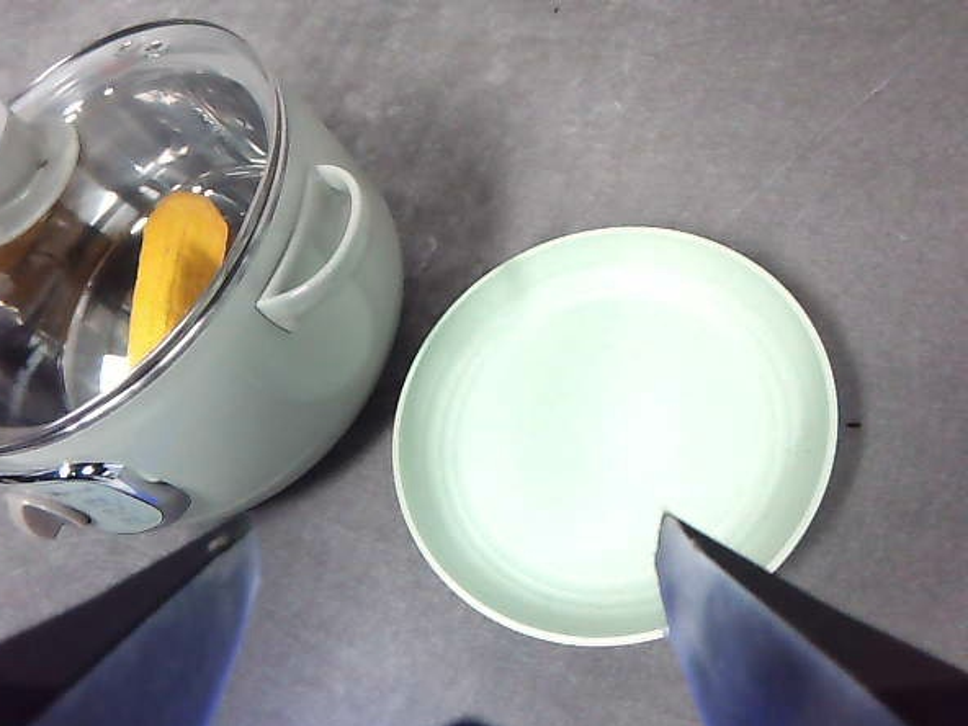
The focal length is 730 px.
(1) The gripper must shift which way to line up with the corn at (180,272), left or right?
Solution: left
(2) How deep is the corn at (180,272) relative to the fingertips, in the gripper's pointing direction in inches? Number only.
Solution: 10.8
